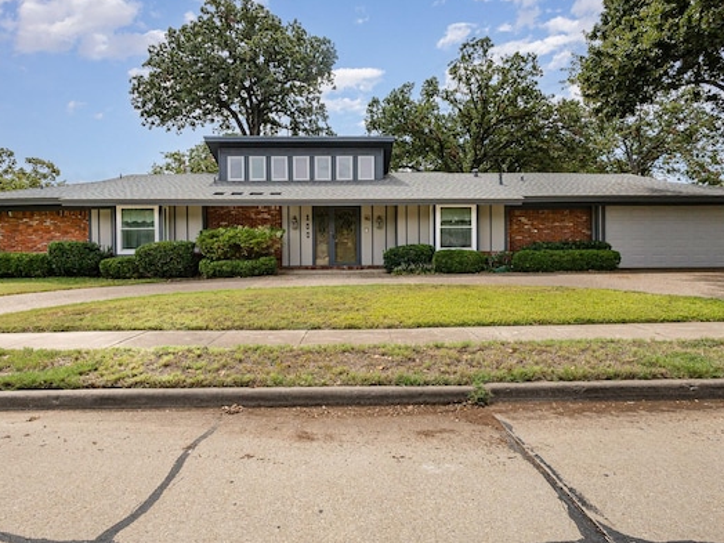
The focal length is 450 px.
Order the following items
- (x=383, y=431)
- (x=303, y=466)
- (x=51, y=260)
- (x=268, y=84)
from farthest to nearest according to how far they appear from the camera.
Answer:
(x=268, y=84), (x=51, y=260), (x=383, y=431), (x=303, y=466)

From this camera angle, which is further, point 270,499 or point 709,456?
point 709,456

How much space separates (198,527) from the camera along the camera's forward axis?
2.27 meters

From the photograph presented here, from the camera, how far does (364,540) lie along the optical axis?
7.09ft

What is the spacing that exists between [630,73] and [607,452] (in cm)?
1470

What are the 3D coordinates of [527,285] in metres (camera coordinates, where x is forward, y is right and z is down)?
(11.09, 4.06, 0.33)

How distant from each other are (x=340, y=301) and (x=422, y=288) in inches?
106

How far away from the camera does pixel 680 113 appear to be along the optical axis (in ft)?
94.3

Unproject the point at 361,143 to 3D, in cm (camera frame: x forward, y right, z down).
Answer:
(1840, -3, -532)

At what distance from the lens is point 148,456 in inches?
121

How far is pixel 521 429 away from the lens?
11.5 ft

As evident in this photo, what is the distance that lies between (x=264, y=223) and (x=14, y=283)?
25.8ft

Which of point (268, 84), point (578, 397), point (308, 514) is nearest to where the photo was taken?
point (308, 514)

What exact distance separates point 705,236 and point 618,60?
811 cm

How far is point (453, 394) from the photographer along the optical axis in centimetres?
406

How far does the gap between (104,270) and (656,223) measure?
19.7 metres

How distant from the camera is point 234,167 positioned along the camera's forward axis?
18357 mm

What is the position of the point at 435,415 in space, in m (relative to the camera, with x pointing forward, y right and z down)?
(3.82, 0.62, 1.21)

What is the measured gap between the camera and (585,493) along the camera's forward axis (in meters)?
2.56

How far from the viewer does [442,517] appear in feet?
7.71

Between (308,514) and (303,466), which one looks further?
(303,466)

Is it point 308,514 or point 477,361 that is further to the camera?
point 477,361

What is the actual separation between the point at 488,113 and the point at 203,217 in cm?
1893
